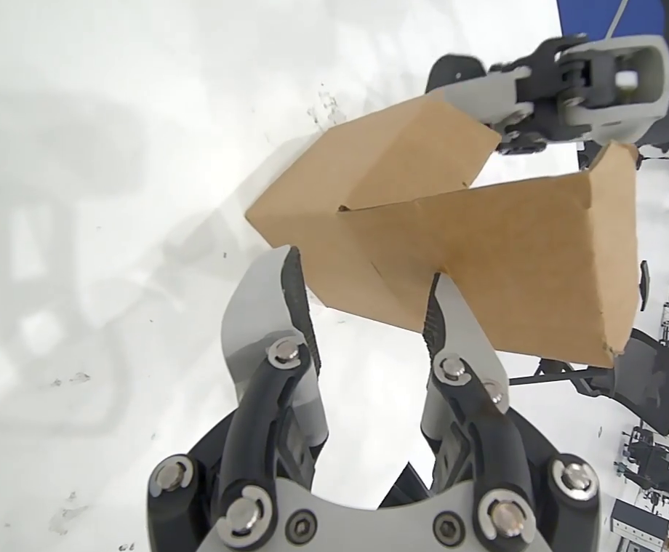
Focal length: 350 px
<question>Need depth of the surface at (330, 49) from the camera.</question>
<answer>About 8.4 inches.</answer>
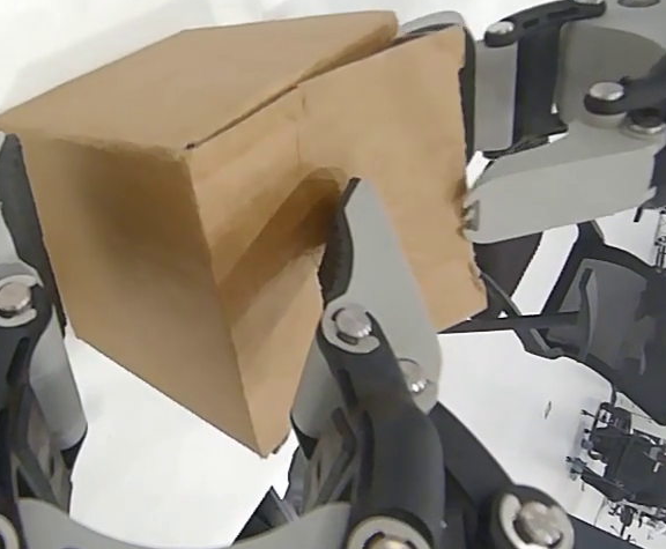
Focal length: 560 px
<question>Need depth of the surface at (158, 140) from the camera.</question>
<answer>About 3.8 inches.</answer>
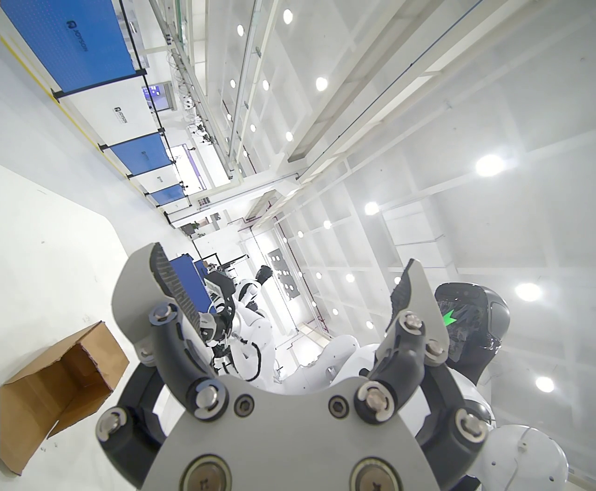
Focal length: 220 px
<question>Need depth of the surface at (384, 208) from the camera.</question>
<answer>About 179.0 inches.</answer>
